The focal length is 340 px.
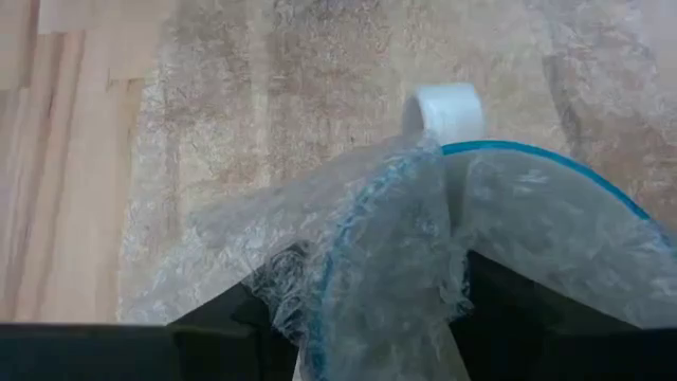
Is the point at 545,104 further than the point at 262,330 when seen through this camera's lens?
Yes

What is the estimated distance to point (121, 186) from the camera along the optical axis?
18.5 cm

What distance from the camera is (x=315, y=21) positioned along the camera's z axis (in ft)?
0.713

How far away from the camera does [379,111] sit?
0.660 ft

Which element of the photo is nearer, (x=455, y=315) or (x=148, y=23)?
(x=455, y=315)

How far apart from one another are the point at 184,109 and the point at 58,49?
3.60 inches

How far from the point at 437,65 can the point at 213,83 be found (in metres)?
0.137

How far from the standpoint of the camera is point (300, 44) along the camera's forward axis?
0.212m

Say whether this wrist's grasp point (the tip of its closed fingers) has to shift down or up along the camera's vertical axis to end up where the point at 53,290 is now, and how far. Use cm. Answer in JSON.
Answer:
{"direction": "down", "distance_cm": 3.1}

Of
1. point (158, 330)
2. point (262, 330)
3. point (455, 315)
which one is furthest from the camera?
point (455, 315)

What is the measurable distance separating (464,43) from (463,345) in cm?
19.1

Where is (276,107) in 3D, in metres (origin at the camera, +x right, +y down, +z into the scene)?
(-0.037, -0.050, 0.200)

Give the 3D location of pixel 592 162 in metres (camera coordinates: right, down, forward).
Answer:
(0.145, -0.017, 0.194)

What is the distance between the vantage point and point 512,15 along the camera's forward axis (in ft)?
0.727

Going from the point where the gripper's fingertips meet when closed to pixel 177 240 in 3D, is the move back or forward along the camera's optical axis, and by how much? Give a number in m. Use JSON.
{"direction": "forward", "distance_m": 0.069}

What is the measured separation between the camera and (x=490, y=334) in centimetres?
7.4

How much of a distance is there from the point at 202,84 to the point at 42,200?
10.6 centimetres

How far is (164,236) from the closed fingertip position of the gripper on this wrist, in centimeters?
12.4

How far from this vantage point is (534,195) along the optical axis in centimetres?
10.3

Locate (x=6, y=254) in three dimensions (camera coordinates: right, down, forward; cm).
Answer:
(-17.1, 3.2, 17.4)

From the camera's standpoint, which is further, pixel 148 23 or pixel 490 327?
pixel 148 23

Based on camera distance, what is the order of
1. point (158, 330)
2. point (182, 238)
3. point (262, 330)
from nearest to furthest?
point (158, 330) → point (262, 330) → point (182, 238)

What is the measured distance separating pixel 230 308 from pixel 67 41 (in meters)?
0.239

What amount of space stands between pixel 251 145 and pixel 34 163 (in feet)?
0.394

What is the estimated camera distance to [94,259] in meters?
0.174

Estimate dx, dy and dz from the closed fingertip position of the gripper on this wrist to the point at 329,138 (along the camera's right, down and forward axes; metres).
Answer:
(-0.016, -0.049, 0.087)

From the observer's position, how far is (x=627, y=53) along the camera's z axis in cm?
21.5
